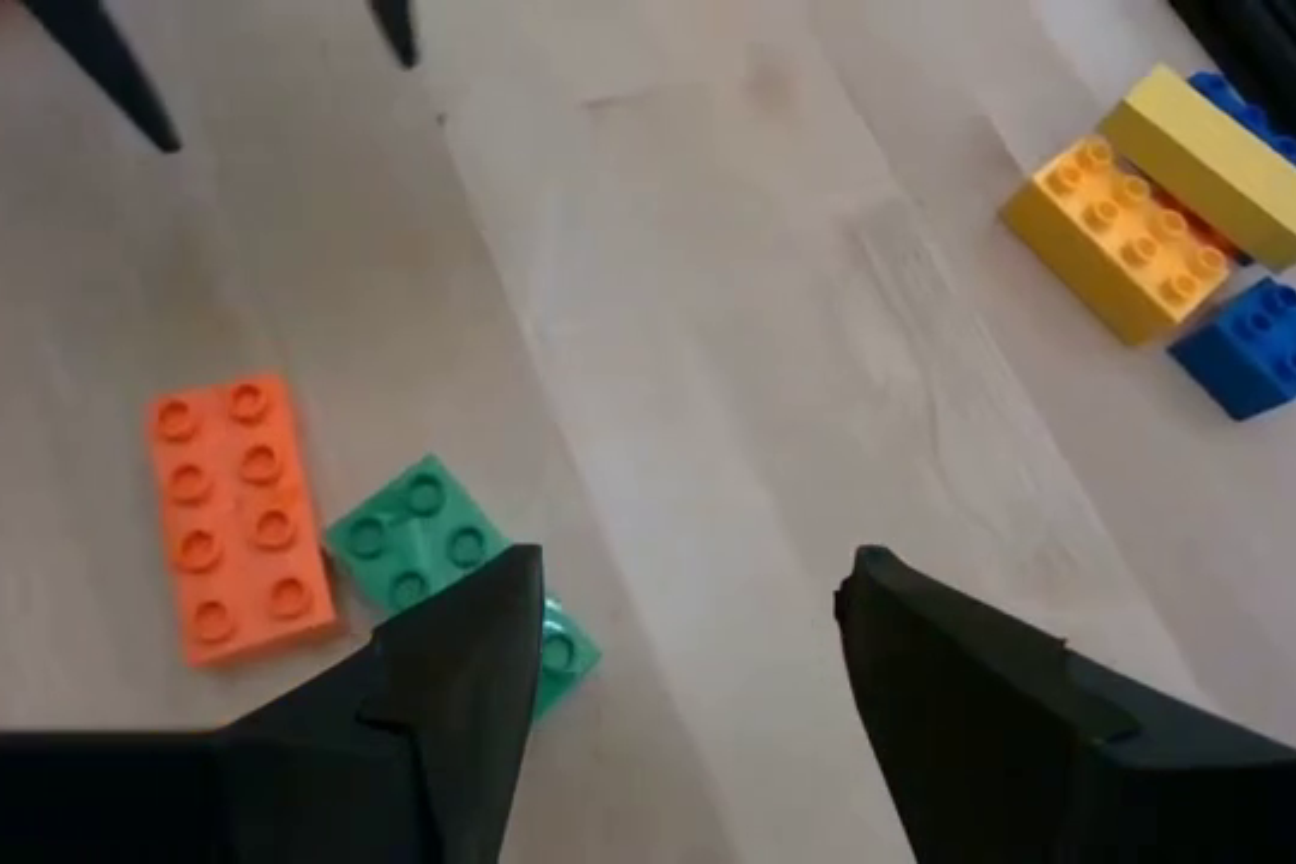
Question: The green block located at x=428, y=550 to the orange block located at x=234, y=519, how far?
Answer: 0.044 m

Question: What's the span of the orange block located at x=234, y=519 along its longest direction?
Answer: 0.064 m

